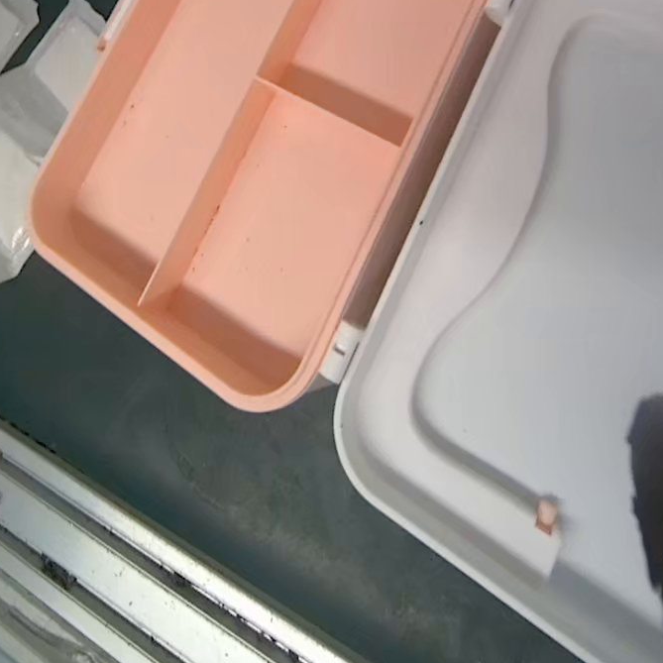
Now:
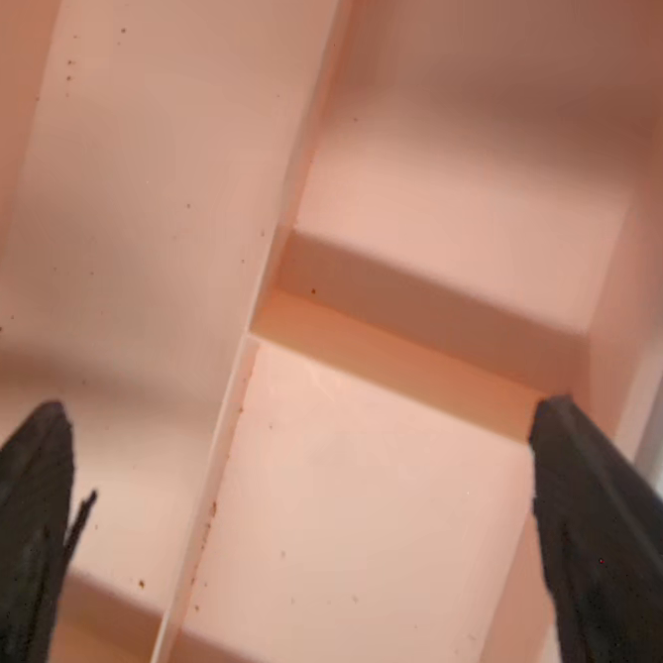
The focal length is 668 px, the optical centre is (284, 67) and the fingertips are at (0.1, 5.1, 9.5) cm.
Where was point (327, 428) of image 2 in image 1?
[287, 163]
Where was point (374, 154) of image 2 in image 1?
[334, 29]
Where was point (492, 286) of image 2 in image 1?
[379, 94]
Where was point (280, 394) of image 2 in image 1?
[267, 149]
